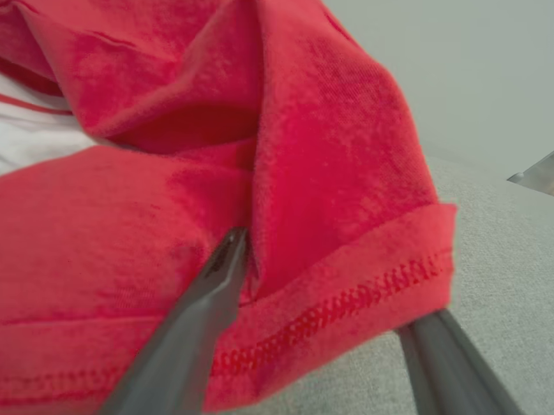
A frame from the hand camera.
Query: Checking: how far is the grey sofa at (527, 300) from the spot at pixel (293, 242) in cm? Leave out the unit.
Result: 23
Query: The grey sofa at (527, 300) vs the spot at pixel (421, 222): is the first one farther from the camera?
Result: Yes.
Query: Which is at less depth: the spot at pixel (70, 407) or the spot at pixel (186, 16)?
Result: spot at pixel (70, 407)
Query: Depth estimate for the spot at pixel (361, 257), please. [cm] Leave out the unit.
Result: 8
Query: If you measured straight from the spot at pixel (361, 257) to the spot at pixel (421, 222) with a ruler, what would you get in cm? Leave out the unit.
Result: 2
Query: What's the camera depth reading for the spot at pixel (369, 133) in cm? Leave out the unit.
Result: 8
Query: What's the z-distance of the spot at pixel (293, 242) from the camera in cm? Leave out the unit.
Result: 9
